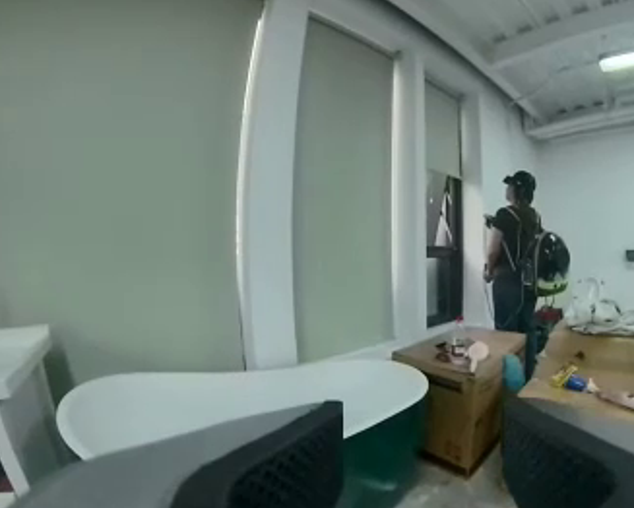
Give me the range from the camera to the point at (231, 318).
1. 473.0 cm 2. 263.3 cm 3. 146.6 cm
3.

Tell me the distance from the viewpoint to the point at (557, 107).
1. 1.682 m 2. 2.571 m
2.

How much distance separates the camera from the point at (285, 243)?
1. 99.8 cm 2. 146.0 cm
2.

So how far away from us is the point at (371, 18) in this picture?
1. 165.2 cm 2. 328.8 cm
1.

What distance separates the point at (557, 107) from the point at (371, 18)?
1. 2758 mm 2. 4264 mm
1.

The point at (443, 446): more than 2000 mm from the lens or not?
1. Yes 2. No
2.

